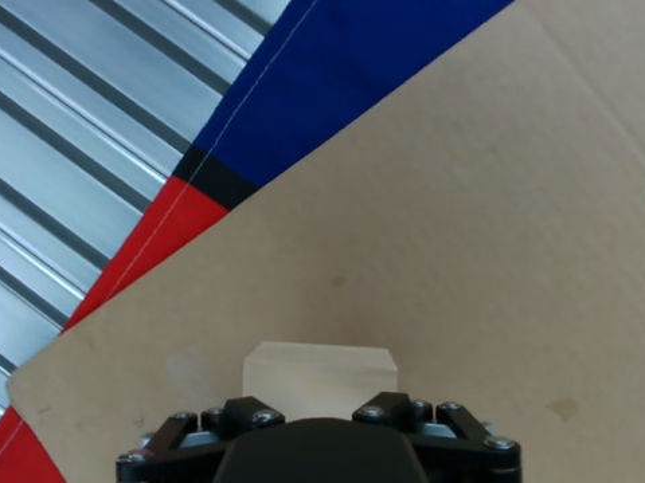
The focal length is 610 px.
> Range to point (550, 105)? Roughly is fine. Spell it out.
Three hundred twenty-four millimetres.
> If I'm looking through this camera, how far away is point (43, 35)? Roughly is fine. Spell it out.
Three hundred forty-six millimetres.
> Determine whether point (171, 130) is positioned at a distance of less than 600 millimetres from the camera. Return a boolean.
True
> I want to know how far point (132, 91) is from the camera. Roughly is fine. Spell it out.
Three hundred forty-two millimetres.
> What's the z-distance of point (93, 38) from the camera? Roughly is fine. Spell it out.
Three hundred forty-four millimetres.
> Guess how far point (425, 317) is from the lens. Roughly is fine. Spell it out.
Three hundred twenty-two millimetres.
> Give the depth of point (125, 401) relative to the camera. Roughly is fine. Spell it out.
Three hundred thirty-one millimetres.
